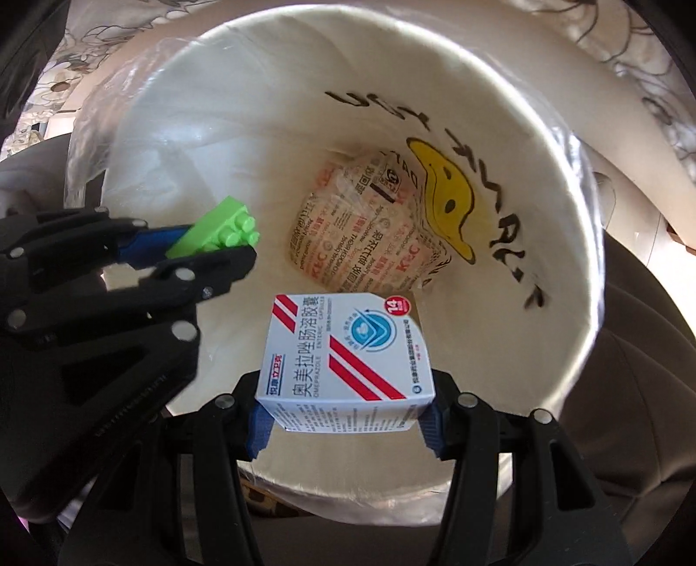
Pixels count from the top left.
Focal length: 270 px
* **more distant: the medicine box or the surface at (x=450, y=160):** surface at (x=450, y=160)
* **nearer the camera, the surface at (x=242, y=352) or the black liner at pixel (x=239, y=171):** black liner not visible
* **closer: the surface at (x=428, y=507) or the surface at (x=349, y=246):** surface at (x=428, y=507)
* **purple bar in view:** no
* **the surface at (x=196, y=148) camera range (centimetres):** 12
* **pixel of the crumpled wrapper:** (x=361, y=235)
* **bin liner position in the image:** (x=500, y=144)
